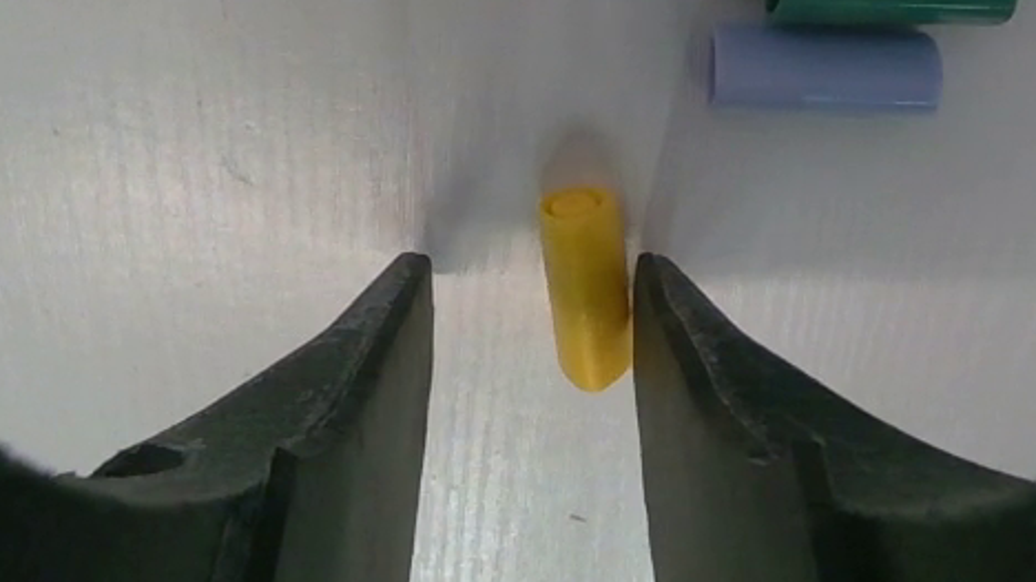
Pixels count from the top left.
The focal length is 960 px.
> If you had to point to where the blue cap at (780, 67) isn't, would you point left or right of centre? Format: JSON
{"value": "left"}
> Is the horizontal gap from the blue cap at (780, 67) to the left edge bigger than half the image width? Format: JSON
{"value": "yes"}
